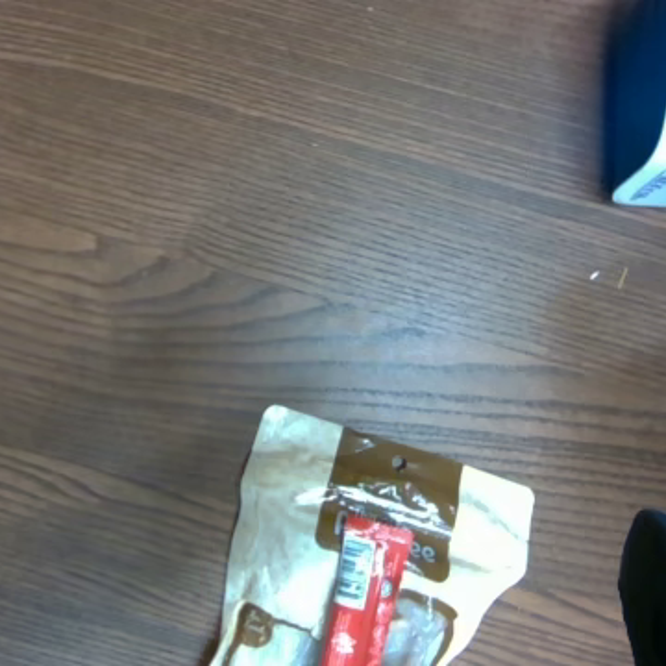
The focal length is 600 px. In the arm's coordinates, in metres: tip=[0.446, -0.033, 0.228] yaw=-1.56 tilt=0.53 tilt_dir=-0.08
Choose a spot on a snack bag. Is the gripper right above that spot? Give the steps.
Snack bag: pixel (332, 474)
Spot straight below the gripper: (265, 427)
Gap right in the picture ≈ 0.035 m
Gap up in the picture ≈ -0.023 m
Picture right, in the arm's axes = (cos(yaw), sin(yaw)) = (cos(-1.56), sin(-1.56)) = (0.011, -1.000)
Picture up, in the arm's axes = (-sin(yaw), cos(yaw)) = (1.000, 0.011)
Move = gap right × picture right + gap up × picture up = 0.035 × (0.011, -1.000) + (-0.023) × (1.000, 0.011) = (-0.023, -0.035) m
Target = tip + move = (0.446, -0.033) + (-0.023, -0.035) = (0.423, -0.068) m
Length of the move = √((-0.023)² + (-0.035)²) = 0.042 m
Lined up (within 0.02 m)? 0.042 ≥ 0.02, so no
